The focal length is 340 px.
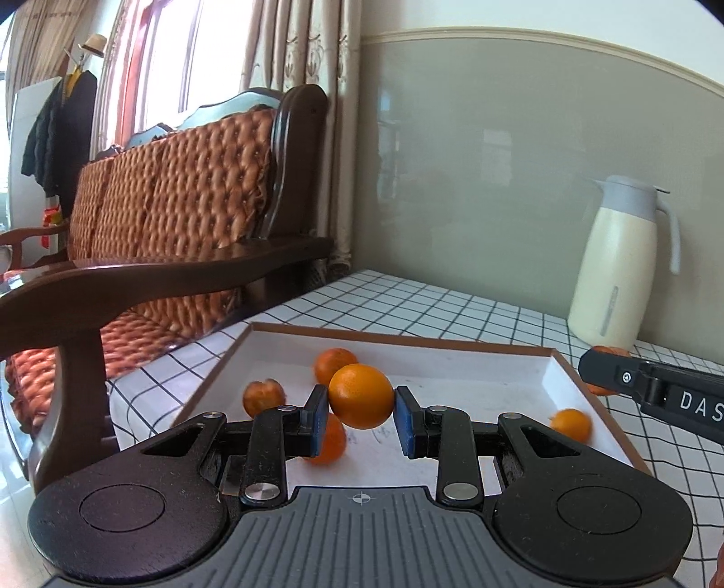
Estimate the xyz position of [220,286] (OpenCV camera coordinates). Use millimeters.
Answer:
(-210, -39, 471)

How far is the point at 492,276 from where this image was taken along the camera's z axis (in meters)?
0.63

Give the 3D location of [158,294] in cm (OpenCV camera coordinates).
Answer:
(-25.9, -2.4, 37.4)

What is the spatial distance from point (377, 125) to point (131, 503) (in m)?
0.76

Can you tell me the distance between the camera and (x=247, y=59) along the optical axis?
65.2 cm

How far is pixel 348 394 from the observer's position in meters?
0.14

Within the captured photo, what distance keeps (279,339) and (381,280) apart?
0.37 m

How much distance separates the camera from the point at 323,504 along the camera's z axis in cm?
5.7

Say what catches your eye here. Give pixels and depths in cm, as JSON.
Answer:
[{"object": "grey lid", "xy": [629, 197], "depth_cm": 36.2}, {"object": "tray", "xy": [430, 369], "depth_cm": 34.1}, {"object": "reddish ribbed fruit", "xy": [264, 396], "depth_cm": 25.4}]

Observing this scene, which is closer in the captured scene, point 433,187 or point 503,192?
point 503,192

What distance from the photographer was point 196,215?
680mm

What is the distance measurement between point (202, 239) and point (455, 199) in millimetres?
537

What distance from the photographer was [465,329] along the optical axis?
480mm

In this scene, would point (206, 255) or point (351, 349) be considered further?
point (206, 255)

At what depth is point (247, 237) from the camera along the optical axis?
620 millimetres

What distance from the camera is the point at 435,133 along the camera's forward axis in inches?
23.83

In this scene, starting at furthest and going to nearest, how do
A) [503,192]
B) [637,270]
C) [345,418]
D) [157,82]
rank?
[157,82] > [503,192] > [637,270] > [345,418]

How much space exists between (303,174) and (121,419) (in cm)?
55.8
